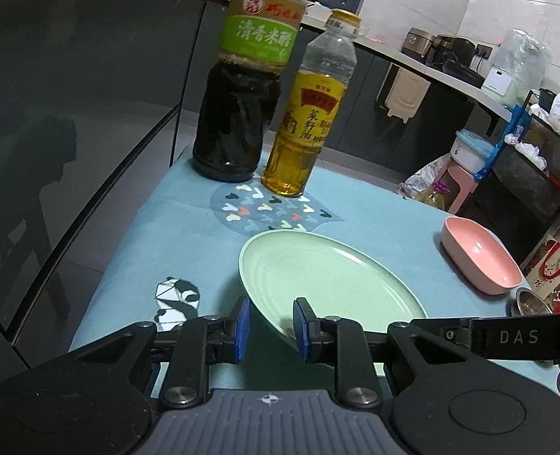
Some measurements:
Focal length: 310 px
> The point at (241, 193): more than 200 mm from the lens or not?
Yep.
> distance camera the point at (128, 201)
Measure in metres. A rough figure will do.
Maybe 0.56 m.
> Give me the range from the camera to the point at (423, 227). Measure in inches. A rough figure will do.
That's 16 in.
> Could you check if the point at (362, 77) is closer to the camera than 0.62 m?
Nope.
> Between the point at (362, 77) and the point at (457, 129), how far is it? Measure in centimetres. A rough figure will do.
It's about 68 cm.
